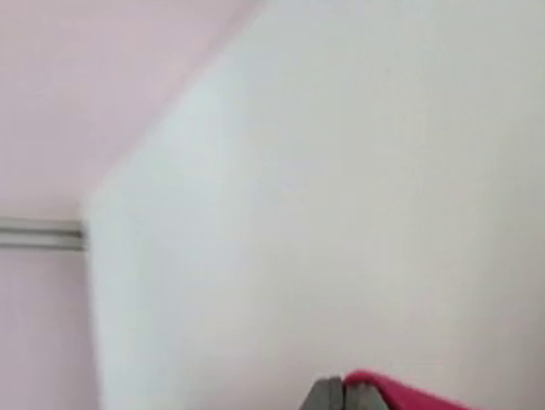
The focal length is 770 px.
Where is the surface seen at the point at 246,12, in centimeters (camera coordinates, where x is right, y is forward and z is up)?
(-2.0, 60.0, 15.4)

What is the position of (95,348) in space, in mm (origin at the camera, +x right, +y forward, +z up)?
(-233, 945, -186)

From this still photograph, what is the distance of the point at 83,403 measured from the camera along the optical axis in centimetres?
91.5

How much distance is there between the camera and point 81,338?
95.0cm

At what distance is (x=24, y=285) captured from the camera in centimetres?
93.9

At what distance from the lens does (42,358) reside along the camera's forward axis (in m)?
0.913

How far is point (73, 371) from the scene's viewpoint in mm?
926

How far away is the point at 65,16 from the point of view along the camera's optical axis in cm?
56.7

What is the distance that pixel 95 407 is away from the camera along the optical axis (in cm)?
91.6

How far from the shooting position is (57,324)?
3.084 ft

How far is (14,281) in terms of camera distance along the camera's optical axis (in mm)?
934

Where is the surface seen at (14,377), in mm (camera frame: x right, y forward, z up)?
(-317, 885, -211)
